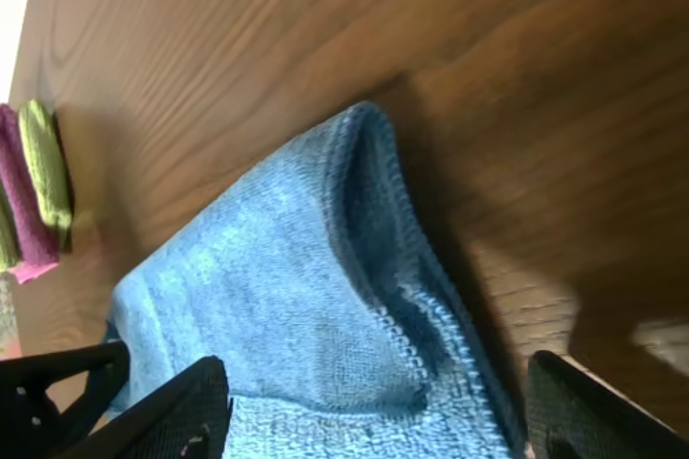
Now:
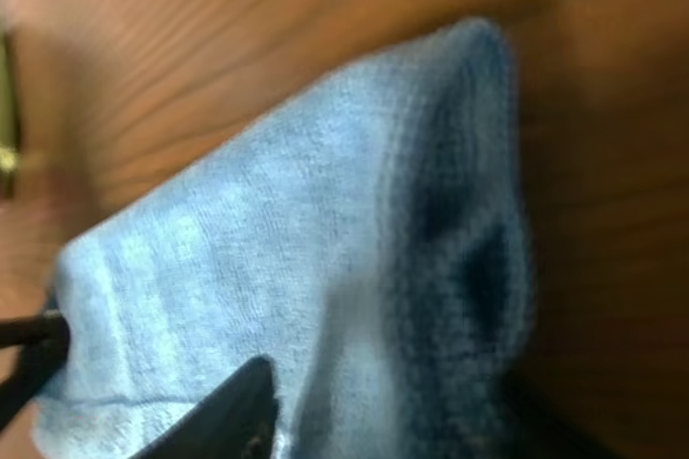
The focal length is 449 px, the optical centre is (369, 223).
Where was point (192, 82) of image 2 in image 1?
[199, 142]
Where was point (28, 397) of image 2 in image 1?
[100, 411]
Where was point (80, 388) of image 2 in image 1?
[140, 396]
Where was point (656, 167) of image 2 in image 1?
[484, 174]
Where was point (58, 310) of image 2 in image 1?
[117, 336]
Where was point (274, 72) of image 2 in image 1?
[254, 130]
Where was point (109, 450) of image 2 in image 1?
hidden
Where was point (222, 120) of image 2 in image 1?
[223, 170]
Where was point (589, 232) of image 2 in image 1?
[455, 223]
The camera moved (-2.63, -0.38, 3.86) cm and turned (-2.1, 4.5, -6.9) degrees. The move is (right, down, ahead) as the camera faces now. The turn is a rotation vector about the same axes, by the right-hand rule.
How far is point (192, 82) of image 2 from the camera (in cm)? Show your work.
In image 1: (199, 142)
Lens distortion: small
Corrected for the turn = (199, 142) rotated by (2.1, -4.5, 6.9) degrees = (168, 99)
Shift in x = 168 - 192 = -24 px
Pixels from centre = 168 - 369 = -201 px
Depth = (focal length * move right - pixels from centre * move ahead) / shift = (449 * (-2.63) - (-201) * 3.86) / (-24) = (-1180.87 - (-775.86)) / (-24) = -405.01 / (-24) = 16.9 cm
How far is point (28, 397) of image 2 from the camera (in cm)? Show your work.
In image 1: (100, 411)
Lens distortion: small
Corrected for the turn = (100, 411) rotated by (2.1, -4.5, 6.9) degrees = (33, 365)
Shift in y = 365 - 397 = -32 px
Pixels from centre = 365 - 223 = 142 px
Depth = (focal length * move down - pixels from centre * move ahead) / shift = (449 * (-0.38) - 142 * 3.86) / (-32) = (-170.62 - 548.12) / (-32) = -718.74 / (-32) = 22.5 cm
